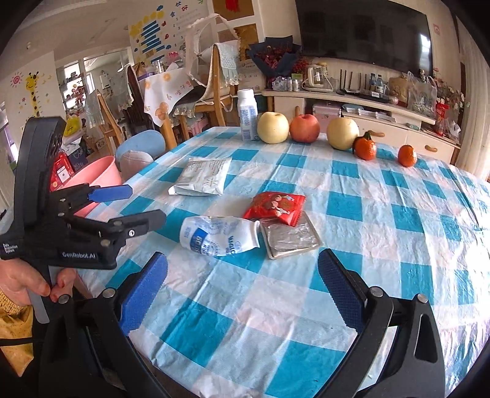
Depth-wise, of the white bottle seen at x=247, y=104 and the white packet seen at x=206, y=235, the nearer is the white packet.
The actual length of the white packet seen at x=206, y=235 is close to 87mm.
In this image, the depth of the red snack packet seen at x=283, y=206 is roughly 232mm.
